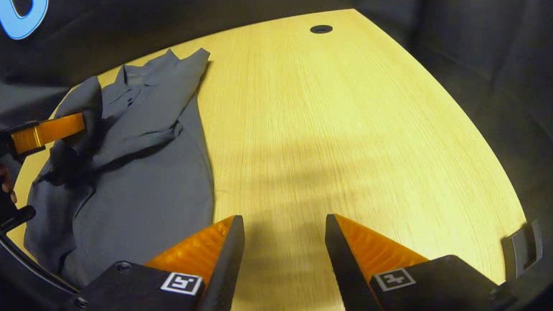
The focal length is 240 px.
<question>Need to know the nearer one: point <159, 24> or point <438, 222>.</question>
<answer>point <438, 222></answer>
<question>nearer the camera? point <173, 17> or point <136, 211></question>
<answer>point <136, 211></answer>
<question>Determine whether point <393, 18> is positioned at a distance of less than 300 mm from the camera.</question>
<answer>no</answer>
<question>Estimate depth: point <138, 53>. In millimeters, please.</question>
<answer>approx. 563 mm</answer>
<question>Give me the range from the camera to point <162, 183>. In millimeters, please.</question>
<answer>approx. 274 mm</answer>
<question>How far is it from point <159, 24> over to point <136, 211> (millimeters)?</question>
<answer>approx. 557 mm</answer>
